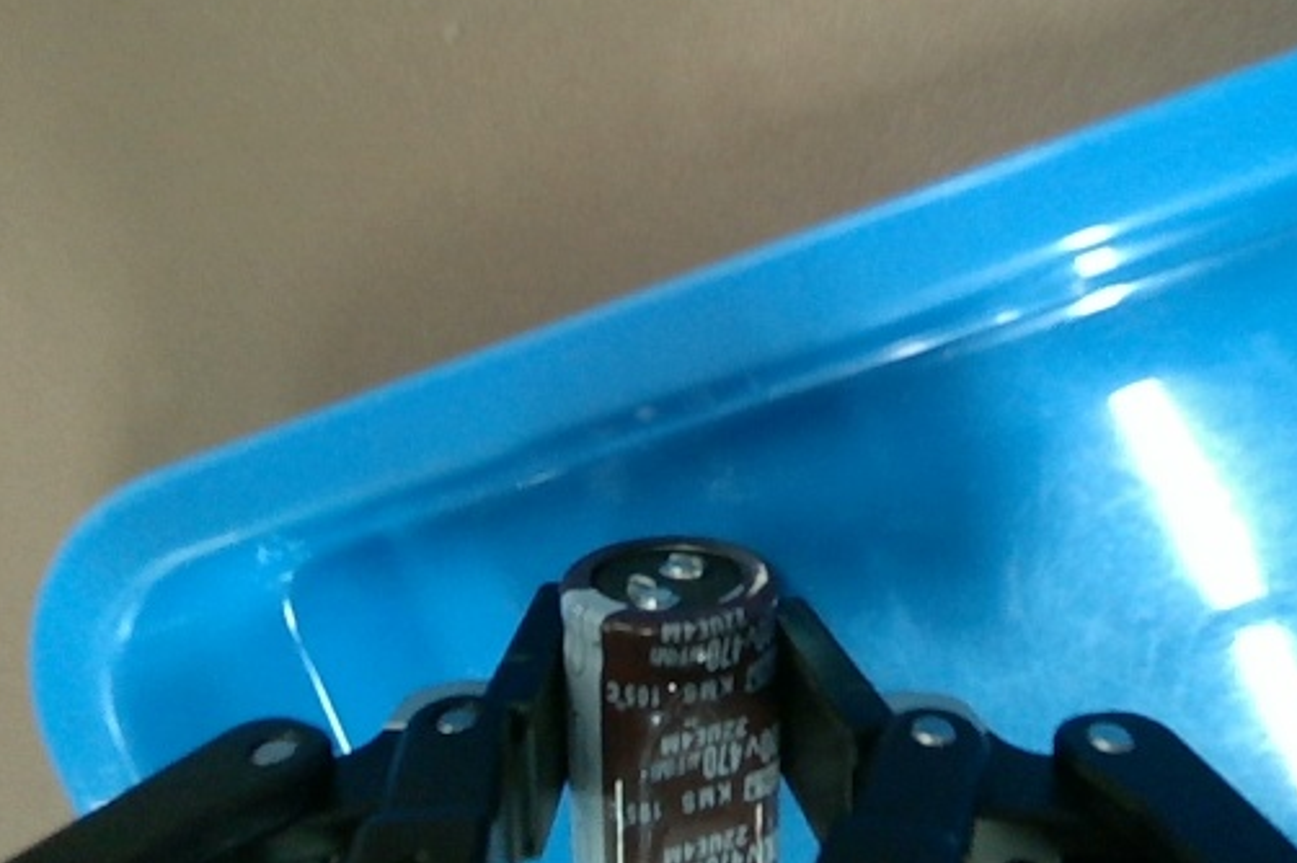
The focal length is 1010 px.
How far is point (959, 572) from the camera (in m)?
0.154
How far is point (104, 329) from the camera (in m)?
0.171
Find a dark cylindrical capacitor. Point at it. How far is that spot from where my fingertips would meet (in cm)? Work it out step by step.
Where the fingertips would meet: at (679, 679), depth ≈ 16.4 cm
Dark cylindrical capacitor: at (673, 701), depth ≈ 12.7 cm
Ahead = object depth - fingertip depth = 12.7 - 16.4 = -3.7 cm
Right of the fingertips ≈ 0.2 cm
Down from the fingertips ≈ -1.1 cm
Straight-line distance = sqrt(ahead^2 + right^2 + down^2) = sqrt((-3.7)^2 + 0.2^2 + (-1.1)^2) = 3.9 cm
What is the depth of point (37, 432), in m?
0.176
